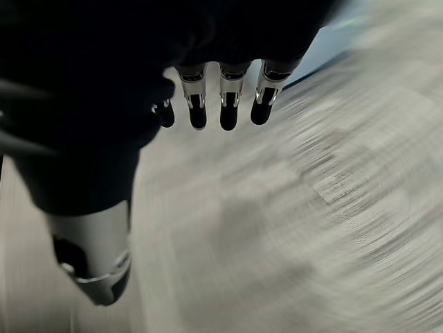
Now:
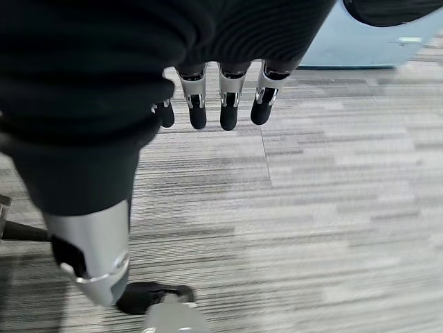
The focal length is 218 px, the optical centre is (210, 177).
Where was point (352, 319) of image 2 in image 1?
out of view
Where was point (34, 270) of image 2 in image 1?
out of view
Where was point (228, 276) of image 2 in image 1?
[331, 320]
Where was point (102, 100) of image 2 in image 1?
on the gripper
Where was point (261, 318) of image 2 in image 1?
out of view
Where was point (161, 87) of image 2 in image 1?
on the gripper
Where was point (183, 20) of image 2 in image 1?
on the gripper
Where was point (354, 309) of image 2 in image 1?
out of view
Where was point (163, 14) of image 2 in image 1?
on the gripper
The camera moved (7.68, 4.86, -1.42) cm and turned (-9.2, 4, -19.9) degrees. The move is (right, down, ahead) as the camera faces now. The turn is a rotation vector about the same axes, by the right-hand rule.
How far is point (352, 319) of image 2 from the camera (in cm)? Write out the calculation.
Match in image 1: out of view, so can't triangulate
Depth ~ 55.5 cm
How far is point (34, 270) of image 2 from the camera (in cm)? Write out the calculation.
Match in image 1: out of view, so can't triangulate
Depth ~ 54.8 cm
